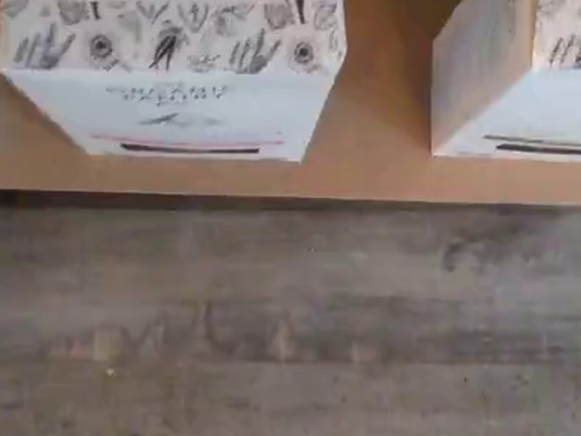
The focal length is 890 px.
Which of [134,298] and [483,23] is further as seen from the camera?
[134,298]

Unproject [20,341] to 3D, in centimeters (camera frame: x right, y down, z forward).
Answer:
(-16.5, 7.5, 54.3)

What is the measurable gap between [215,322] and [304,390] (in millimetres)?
68

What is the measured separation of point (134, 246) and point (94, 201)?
0.038m

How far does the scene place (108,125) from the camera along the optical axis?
0.397 m

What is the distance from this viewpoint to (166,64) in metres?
0.313

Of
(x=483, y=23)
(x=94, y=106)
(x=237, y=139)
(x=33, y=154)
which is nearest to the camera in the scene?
(x=94, y=106)

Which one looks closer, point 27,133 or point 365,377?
point 27,133

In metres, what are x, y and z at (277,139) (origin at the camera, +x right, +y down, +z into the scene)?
(-0.006, -0.037, 0.424)

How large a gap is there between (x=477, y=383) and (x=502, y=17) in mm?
272

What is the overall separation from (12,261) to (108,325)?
0.234ft

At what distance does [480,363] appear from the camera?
55.7 centimetres

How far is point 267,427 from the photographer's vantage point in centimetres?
54.4

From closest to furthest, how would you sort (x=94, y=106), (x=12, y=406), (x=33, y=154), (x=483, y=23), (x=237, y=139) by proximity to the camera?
(x=94, y=106), (x=483, y=23), (x=237, y=139), (x=33, y=154), (x=12, y=406)

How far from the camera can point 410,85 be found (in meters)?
0.504

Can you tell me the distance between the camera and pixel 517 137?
0.434m

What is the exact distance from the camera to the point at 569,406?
21.92 inches

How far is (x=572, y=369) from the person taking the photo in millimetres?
560

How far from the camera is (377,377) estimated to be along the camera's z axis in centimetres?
55.2

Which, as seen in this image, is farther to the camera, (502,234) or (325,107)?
(502,234)

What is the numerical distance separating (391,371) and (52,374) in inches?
8.11

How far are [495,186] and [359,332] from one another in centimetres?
12.5

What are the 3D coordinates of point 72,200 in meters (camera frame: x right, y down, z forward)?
(-0.137, -0.011, 0.556)
